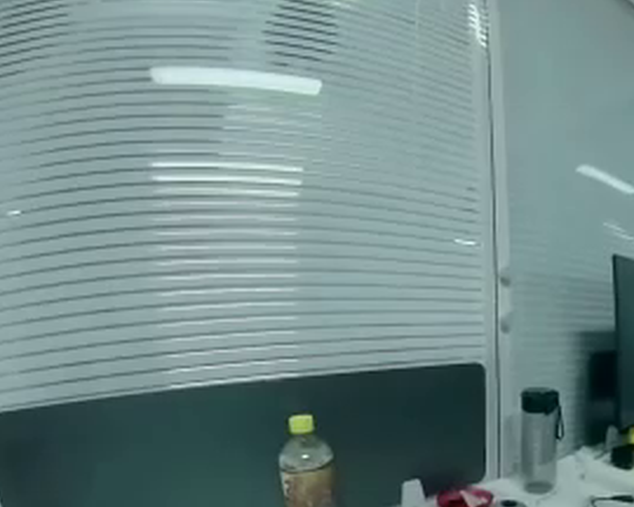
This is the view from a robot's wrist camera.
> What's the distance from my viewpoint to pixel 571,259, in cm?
69.6 cm.
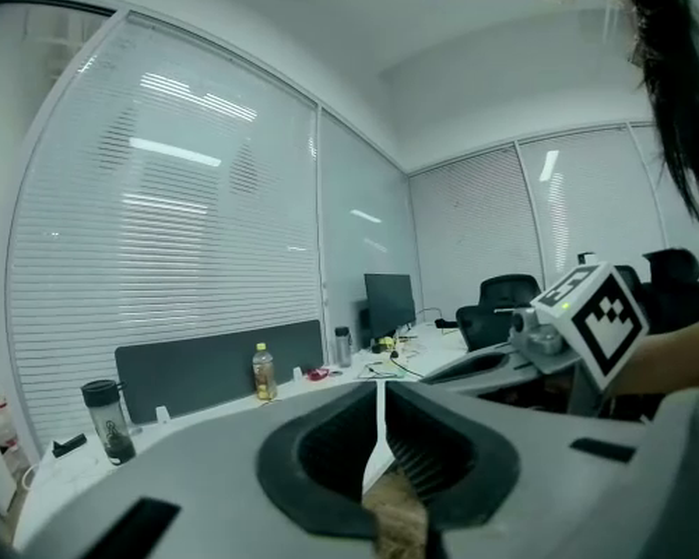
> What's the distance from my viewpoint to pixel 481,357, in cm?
17.4 cm.
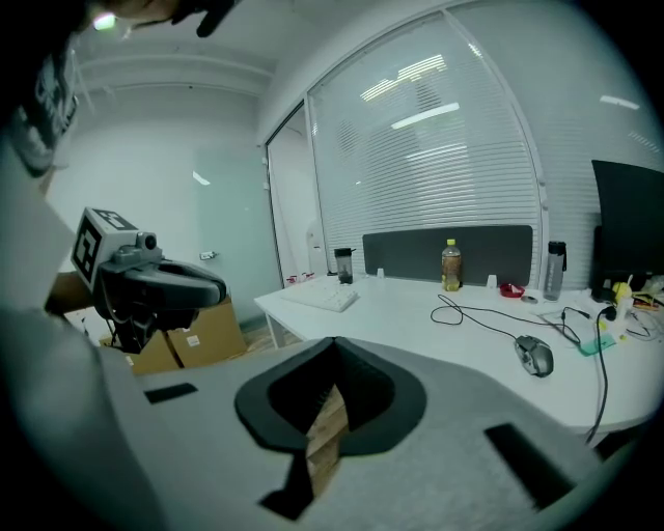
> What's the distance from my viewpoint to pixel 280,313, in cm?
56.5 cm.
